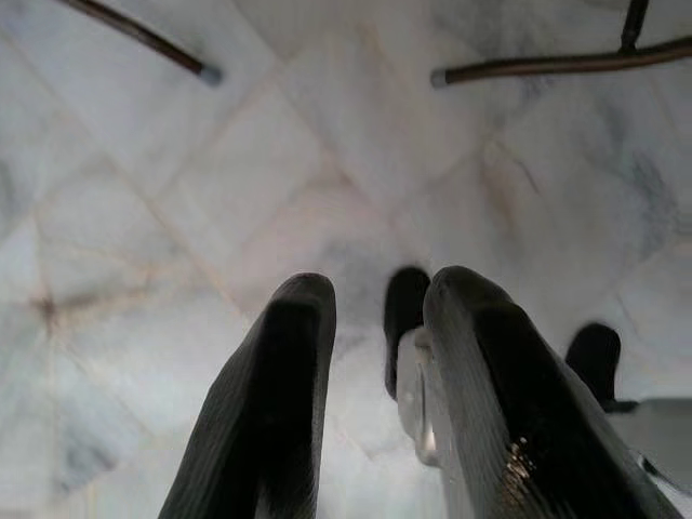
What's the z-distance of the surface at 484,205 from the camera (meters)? ~0.676 m
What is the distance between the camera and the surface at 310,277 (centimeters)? ~10.4 cm
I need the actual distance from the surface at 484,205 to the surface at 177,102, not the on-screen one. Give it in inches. ~19.6 in
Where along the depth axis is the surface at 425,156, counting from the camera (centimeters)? ~67.5 cm
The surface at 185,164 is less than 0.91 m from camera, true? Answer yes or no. Yes
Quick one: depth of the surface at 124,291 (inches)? ~27.1 in
